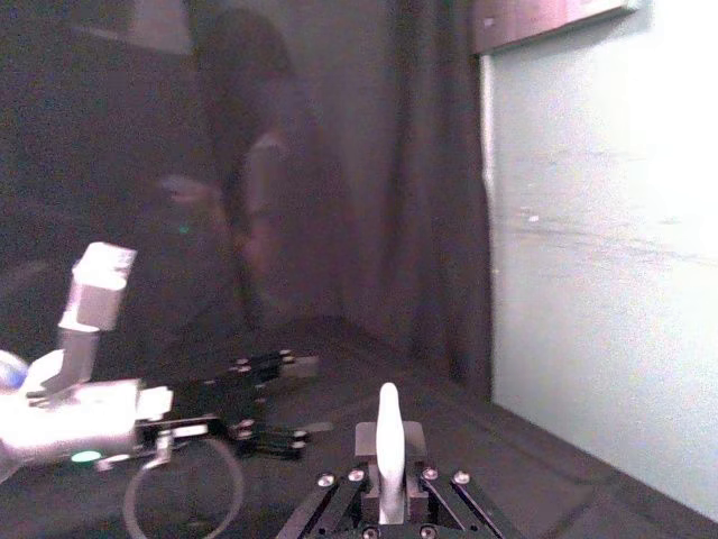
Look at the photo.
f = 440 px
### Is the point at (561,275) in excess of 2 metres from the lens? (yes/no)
no

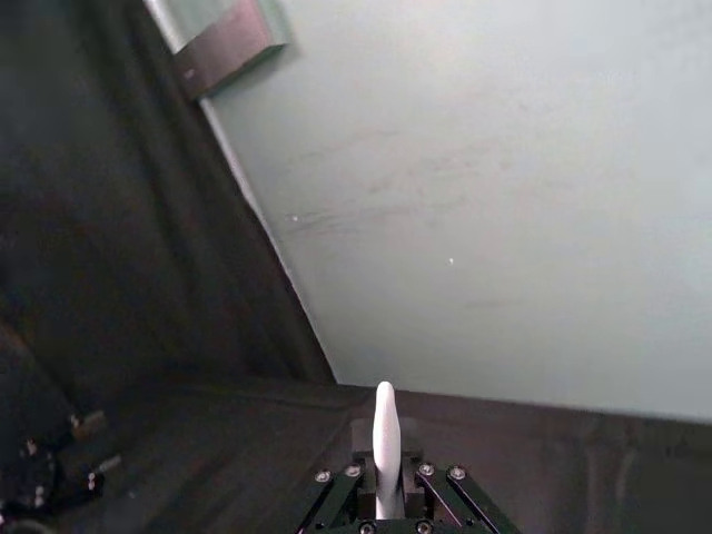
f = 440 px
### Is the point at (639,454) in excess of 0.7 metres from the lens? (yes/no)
no

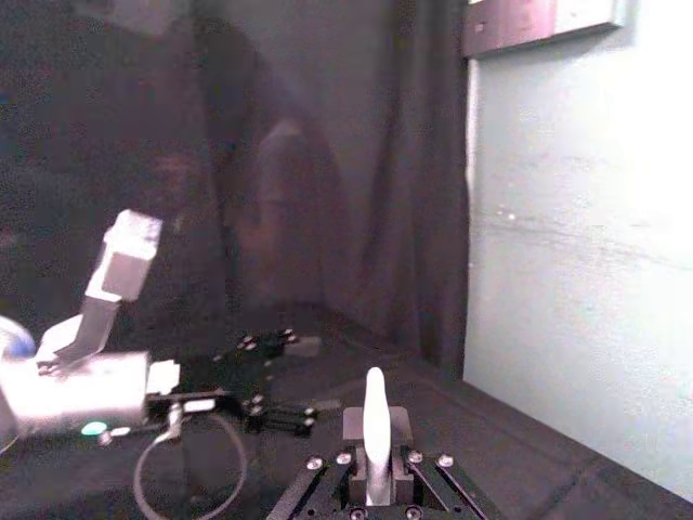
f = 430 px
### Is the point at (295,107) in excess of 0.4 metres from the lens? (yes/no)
yes

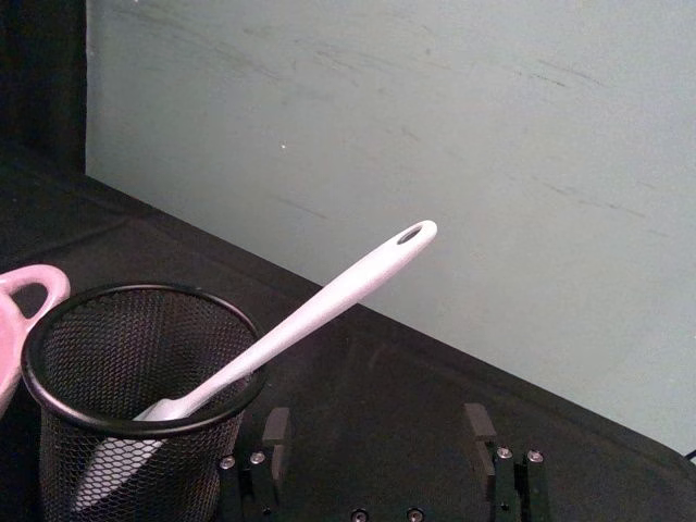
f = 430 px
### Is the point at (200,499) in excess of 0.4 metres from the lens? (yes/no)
no

